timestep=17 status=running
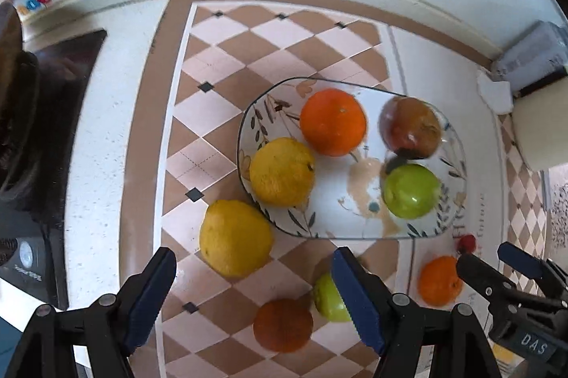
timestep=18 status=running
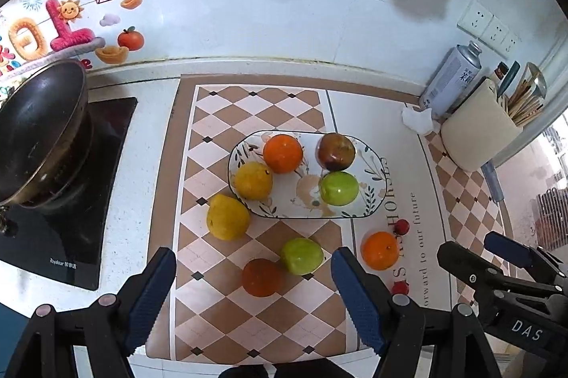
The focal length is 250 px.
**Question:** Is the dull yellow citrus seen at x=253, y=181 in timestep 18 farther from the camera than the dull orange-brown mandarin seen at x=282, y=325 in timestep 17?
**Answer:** yep

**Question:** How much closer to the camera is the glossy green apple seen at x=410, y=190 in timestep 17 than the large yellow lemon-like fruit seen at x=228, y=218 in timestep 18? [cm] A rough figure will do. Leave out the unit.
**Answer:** 14

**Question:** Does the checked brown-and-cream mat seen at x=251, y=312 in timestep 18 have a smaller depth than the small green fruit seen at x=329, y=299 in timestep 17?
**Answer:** nope

